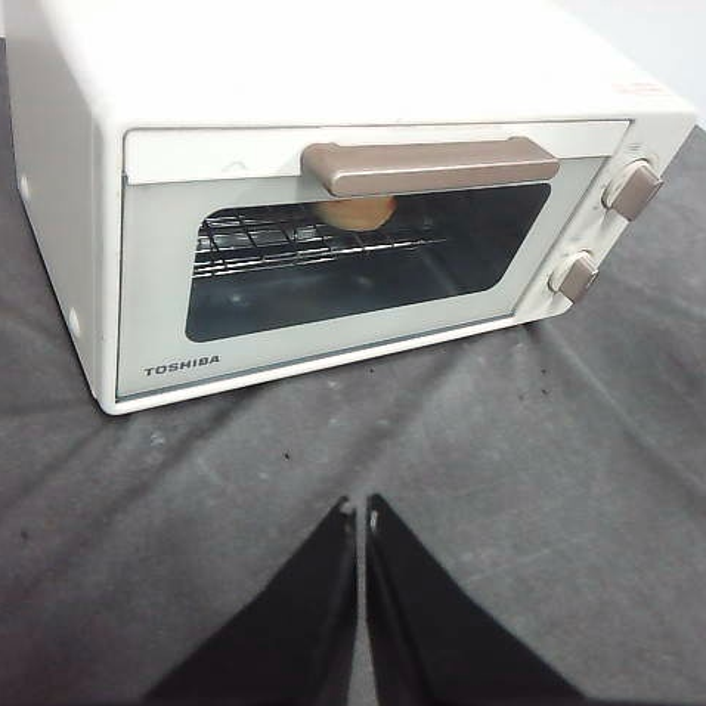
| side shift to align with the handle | right 2.9 cm |
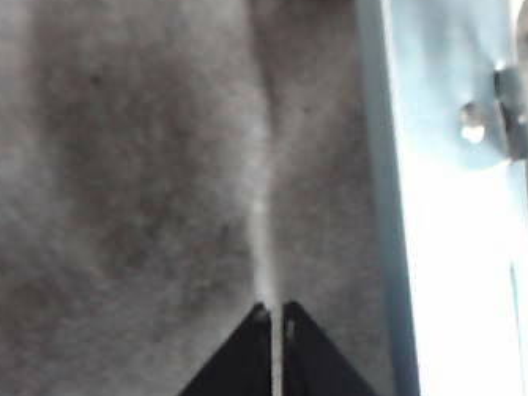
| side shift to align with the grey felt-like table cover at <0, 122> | left 4.2 cm |
